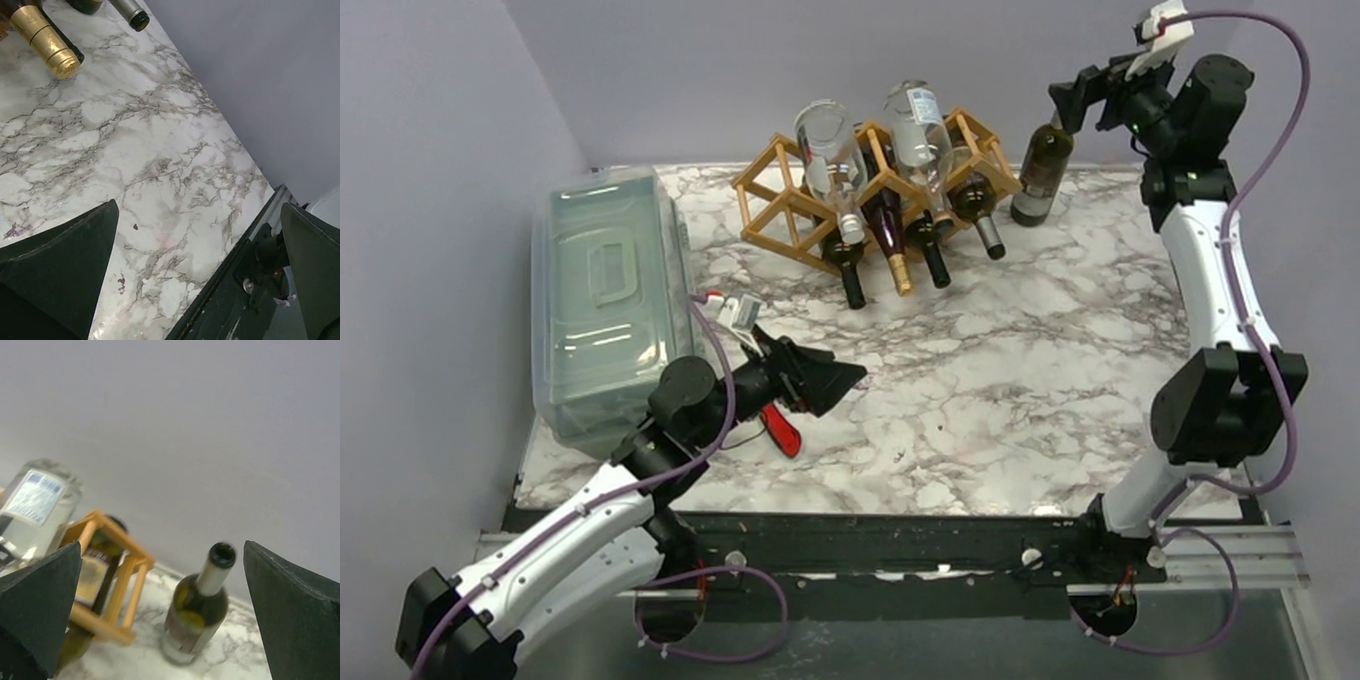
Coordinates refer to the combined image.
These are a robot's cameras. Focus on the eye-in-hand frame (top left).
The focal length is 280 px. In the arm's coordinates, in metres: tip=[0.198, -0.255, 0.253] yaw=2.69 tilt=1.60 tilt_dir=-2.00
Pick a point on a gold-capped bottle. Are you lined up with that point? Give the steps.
Gold-capped bottle: at (49, 52)
Spot straight below the gripper: (43, 309)
Offset right in the image ~ -0.113 m (as if seen from straight overhead; perspective puts the point's pixel right of the landing spot)
Offset up in the image ~ 0.178 m
Image right, in the arm's axes = (cos(yaw), sin(yaw)) = (cos(2.69), sin(2.69)) = (-0.900, 0.436)
Image up, in the arm's axes = (-sin(yaw), cos(yaw)) = (-0.436, -0.900)
Move = offset right * image right + offset up * image up = -0.113 * (-0.900, 0.436) + 0.178 * (-0.436, -0.900) = (0.024, -0.209) m
Target = tip + move = (0.198, -0.255) + (0.024, -0.209) = (0.222, -0.464) m
Distance to move = sqrt(0.024**2 + (-0.209)**2) = 0.210 m
Lined up (within 0.02 m)? 0.210 >= 0.02, so no
